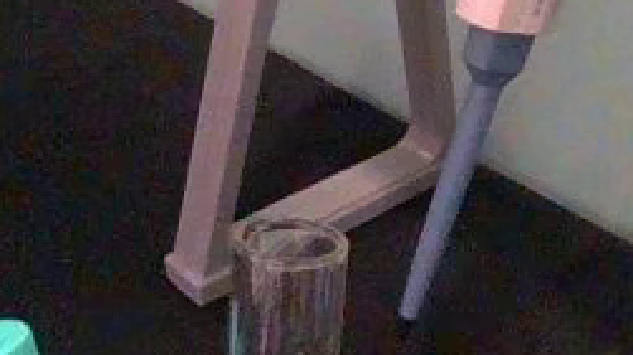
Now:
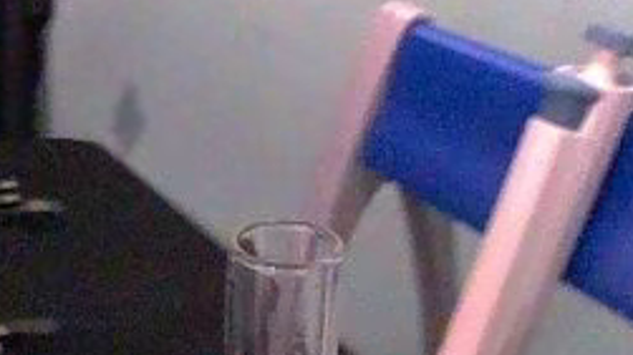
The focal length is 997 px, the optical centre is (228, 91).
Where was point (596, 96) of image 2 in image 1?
out of view
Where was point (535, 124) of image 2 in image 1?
out of view
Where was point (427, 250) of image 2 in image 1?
out of view
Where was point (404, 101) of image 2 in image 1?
out of view
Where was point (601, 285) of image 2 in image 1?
out of view
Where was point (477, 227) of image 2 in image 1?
out of view
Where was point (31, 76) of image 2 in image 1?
out of view
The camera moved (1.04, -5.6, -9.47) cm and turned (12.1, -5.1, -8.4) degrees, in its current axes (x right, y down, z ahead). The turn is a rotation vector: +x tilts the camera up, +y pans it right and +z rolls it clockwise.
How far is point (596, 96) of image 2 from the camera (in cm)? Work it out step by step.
In image 1: out of view, so can't triangulate
Depth by eye ≈ 32.2 cm
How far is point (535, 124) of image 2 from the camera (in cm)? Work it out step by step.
In image 1: out of view, so can't triangulate
Depth by eye ≈ 33.0 cm
